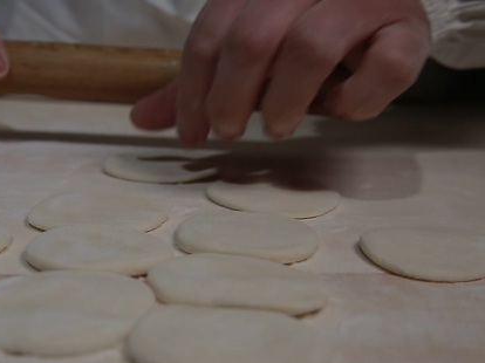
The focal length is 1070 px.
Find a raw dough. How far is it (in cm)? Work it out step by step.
Pixel: (229, 348)
Edges: (128, 338), (329, 357)
Span in the image = √((329 − 128)² + (357 − 338)²) = 202 px
Real span ≈ 8.2 cm
Distance = focal length × real span ÷ span in the image = 1070 × 8.2 ÷ 202 = 43.4 cm
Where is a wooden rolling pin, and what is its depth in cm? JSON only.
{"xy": [62, 72], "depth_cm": 71.6}
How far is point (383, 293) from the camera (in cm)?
49.3
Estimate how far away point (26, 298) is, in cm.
47.1
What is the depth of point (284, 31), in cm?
56.1
